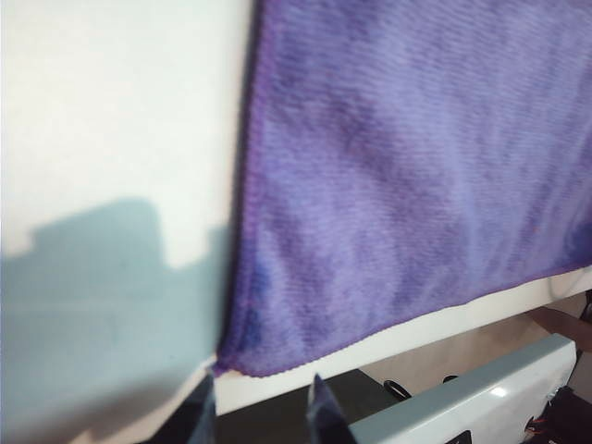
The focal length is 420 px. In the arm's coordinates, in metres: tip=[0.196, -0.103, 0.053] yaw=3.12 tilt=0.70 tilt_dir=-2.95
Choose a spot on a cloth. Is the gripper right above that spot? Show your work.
Cloth: pixel (418, 166)
Going straight down, the gripper lands at: (198, 324)
Error right in the image ≈ 0.085 m
Error up in the image ≈ 0.036 m
Image right, in the arm's axes = (cos(yaw), sin(yaw)) = (cos(3.12), sin(3.12)) = (-1.000, 0.022)
Image up, in the arm's axes = (-sin(yaw), cos(yaw)) = (-0.022, -1.000)
Move = error right × image right + error up × image up = 0.085 × (-1.000, 0.022) + 0.036 × (-0.022, -1.000) = (-0.086, -0.034) m
Target = tip + move = (0.196, -0.103) + (-0.086, -0.034) = (0.110, -0.137) m
Distance to move = √((-0.086)² + (-0.034)²) = 0.092 m
Lined up (within 0.02 m)? 0.092 ≥ 0.02, so no
